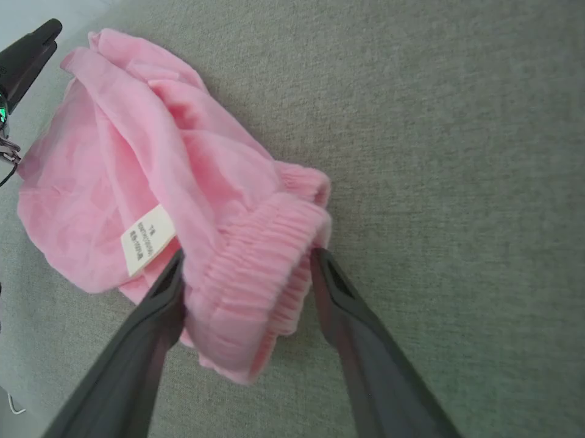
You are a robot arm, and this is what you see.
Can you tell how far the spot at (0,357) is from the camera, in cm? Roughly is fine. 29 centimeters
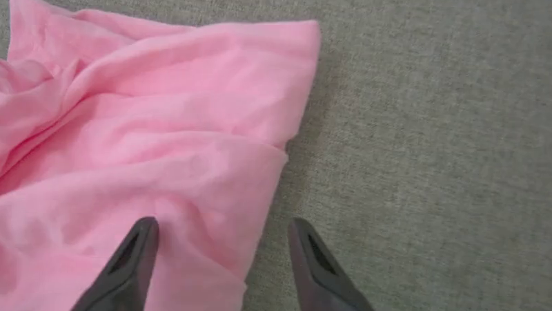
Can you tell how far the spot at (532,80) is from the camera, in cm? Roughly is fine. 16 centimeters
